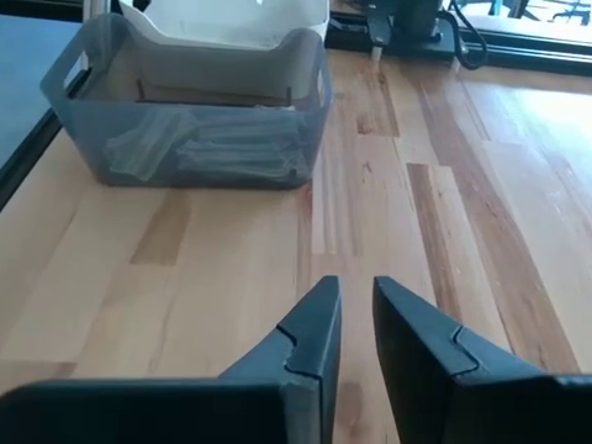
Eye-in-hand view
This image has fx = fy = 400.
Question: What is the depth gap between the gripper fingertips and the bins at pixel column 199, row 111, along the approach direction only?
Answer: 187 millimetres.

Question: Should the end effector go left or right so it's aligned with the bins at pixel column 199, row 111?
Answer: Left.

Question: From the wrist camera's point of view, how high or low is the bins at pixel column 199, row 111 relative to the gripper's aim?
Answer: Up 32 millimetres.

